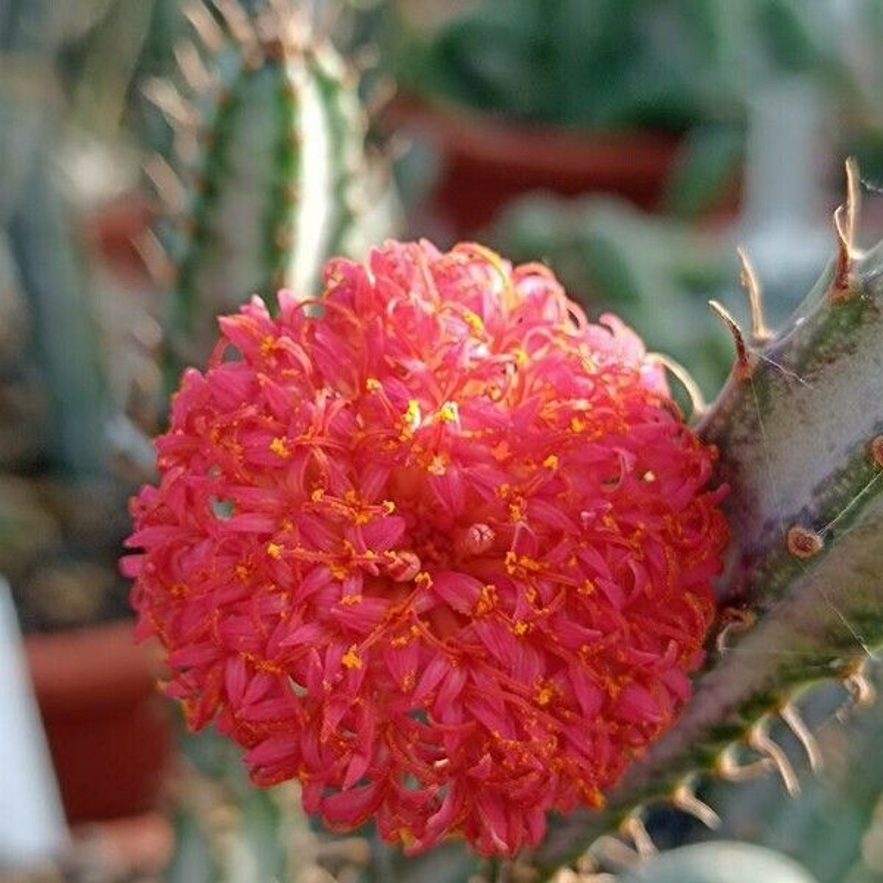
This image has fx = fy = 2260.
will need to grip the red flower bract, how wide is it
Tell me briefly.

Somewhere near 2.9 cm.

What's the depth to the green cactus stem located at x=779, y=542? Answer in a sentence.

Its depth is about 11.5 cm.

